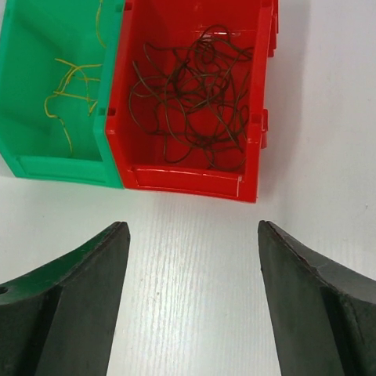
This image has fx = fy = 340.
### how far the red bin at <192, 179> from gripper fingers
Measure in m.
Close to 0.133 m.

